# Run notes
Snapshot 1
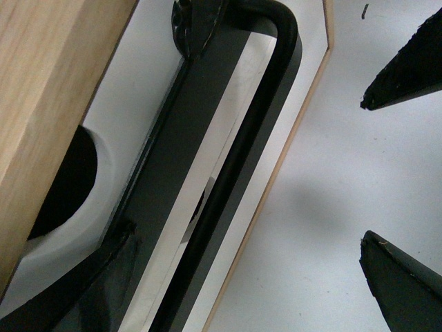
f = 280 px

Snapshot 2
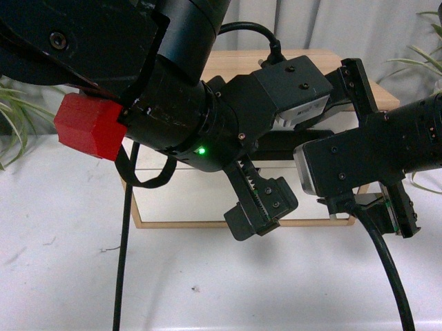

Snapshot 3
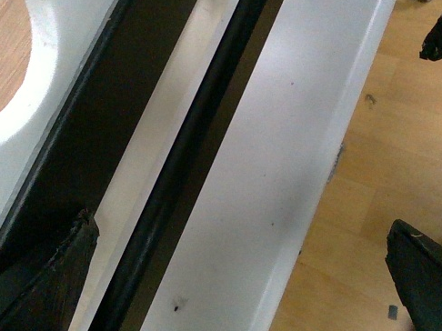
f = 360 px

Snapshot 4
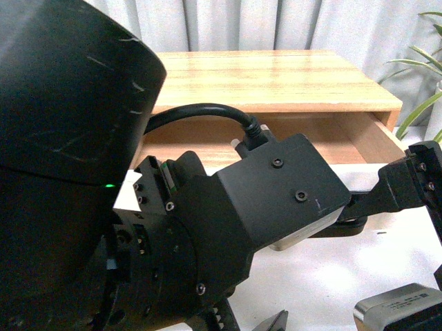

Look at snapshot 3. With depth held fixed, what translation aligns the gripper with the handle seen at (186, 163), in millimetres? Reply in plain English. The lateral and vertical move bringing the gripper in line with the handle seen at (186, 163) is 13 mm left and 14 mm up.
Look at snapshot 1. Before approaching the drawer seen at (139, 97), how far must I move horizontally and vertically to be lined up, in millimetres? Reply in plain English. Lining the jaws up with the drawer seen at (139, 97) requires a translation of 34 mm left and 46 mm up.
